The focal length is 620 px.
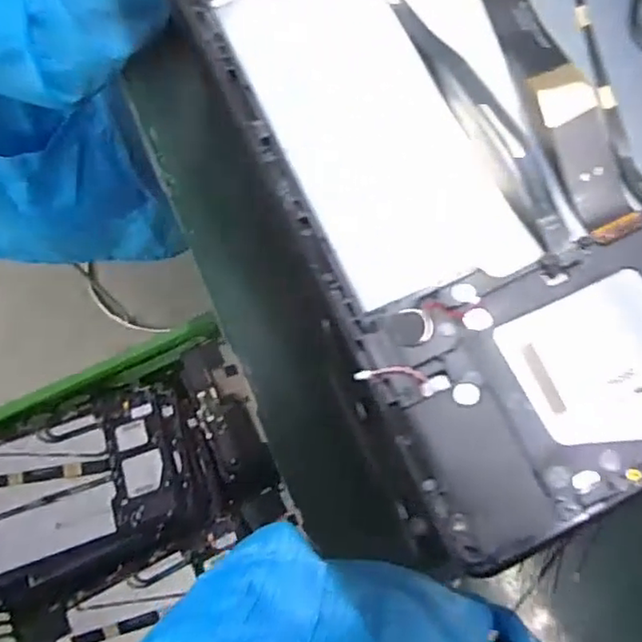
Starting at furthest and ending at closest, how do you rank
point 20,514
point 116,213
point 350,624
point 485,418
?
point 116,213, point 20,514, point 350,624, point 485,418

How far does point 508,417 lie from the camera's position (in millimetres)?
144

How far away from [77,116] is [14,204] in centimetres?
16.8

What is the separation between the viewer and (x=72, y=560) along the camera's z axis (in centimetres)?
73.8

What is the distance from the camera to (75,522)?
0.72m

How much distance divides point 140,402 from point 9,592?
298 millimetres

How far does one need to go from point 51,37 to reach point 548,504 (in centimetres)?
55.5

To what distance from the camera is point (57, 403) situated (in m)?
0.81

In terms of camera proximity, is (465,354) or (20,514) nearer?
(465,354)

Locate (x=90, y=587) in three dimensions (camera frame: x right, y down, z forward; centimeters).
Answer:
(-26.2, 30.7, 76.2)

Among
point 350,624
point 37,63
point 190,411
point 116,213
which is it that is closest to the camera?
point 350,624

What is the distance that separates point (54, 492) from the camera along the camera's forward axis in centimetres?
73.0

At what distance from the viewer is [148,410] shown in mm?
744

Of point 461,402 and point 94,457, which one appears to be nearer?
point 461,402

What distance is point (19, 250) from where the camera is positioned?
3.229ft

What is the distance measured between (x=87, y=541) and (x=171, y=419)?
15.3 centimetres

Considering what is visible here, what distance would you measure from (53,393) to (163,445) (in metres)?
0.19

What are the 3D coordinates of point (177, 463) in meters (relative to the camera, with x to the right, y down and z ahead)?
(-0.163, 0.164, 0.749)

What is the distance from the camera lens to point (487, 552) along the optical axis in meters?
0.13

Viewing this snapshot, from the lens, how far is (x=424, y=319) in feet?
0.51

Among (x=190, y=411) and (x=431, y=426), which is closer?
(x=431, y=426)

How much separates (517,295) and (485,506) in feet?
0.17

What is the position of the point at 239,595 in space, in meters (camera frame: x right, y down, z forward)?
(-0.032, 0.113, 0.265)
